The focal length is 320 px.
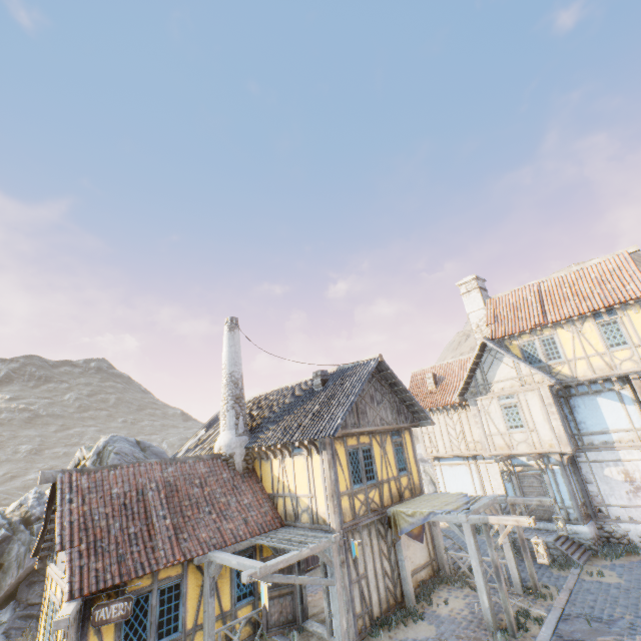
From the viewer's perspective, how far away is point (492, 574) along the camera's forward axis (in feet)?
39.0

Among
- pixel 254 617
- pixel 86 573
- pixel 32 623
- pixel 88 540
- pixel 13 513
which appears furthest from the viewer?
pixel 13 513

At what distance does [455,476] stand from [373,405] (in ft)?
36.1

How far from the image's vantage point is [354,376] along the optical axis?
13477 millimetres

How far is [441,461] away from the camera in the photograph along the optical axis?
2089cm

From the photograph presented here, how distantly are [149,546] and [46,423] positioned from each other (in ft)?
272

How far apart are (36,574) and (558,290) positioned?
92.2 feet

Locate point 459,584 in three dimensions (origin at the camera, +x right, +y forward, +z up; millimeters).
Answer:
(5282, 12203, -10049)

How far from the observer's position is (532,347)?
54.9 feet

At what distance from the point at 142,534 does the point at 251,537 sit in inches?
136

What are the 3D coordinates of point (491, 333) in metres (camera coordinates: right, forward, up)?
(9.67, 18.14, -0.71)

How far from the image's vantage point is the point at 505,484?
16516 mm

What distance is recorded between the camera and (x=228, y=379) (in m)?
15.1

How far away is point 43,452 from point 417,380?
221ft

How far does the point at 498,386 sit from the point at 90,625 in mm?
18454

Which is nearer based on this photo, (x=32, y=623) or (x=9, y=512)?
(x=32, y=623)

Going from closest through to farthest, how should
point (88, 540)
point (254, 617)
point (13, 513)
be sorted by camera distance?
point (88, 540) < point (254, 617) < point (13, 513)

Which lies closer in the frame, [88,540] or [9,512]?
[88,540]

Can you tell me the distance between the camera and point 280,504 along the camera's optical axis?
12.5 m

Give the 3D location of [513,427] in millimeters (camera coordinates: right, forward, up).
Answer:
(9879, 16422, -5465)

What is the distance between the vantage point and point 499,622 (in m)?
9.72

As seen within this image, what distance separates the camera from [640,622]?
893 cm

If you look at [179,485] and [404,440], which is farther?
[404,440]
